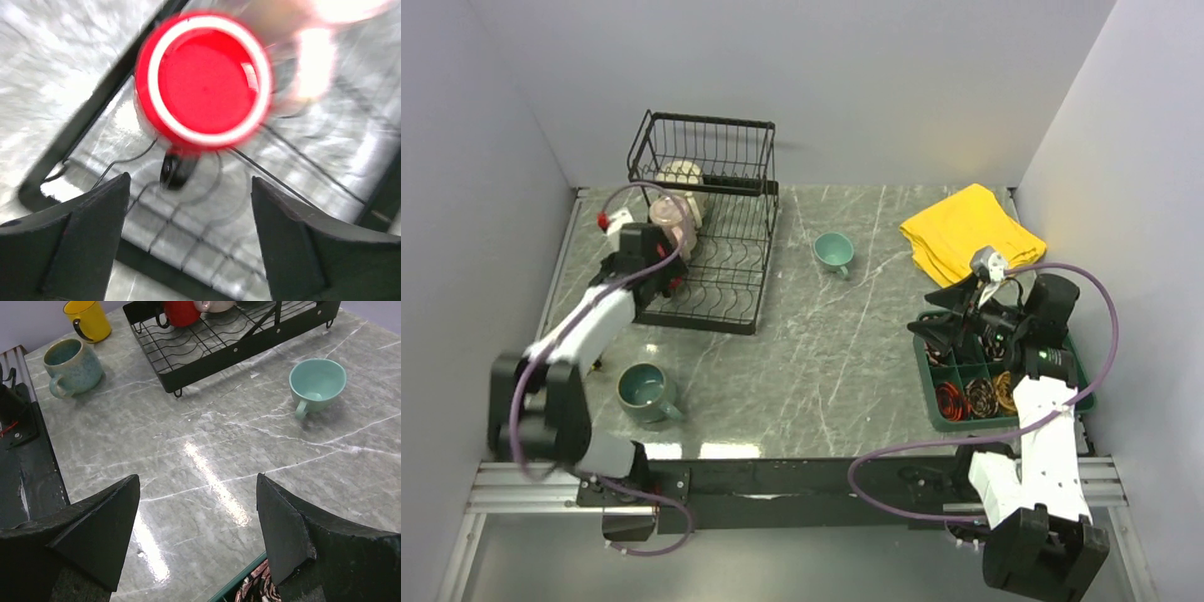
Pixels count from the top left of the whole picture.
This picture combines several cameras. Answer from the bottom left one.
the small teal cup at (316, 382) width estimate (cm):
8.7
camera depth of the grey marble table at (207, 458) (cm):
42.0
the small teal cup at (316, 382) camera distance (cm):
43.2
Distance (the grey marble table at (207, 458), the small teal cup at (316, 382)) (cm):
23.5
